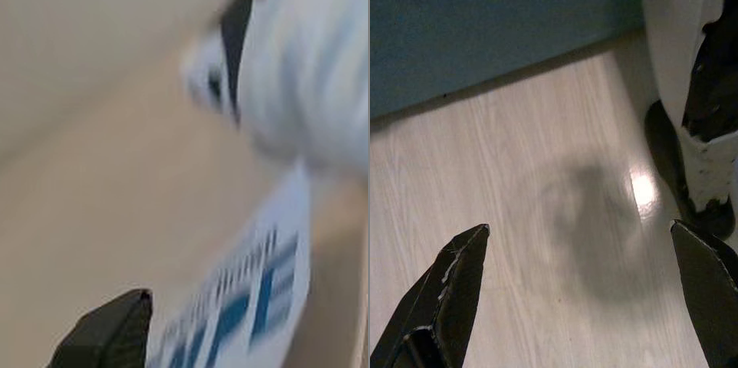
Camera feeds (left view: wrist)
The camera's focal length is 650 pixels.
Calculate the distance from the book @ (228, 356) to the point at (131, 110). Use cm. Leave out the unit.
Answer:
60.0
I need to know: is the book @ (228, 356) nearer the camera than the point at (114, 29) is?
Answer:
Yes
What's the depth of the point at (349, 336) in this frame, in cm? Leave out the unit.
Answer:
20.2
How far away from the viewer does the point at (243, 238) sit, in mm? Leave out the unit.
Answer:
288
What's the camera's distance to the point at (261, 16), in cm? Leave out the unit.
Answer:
27.1
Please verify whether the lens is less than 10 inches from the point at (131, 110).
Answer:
No
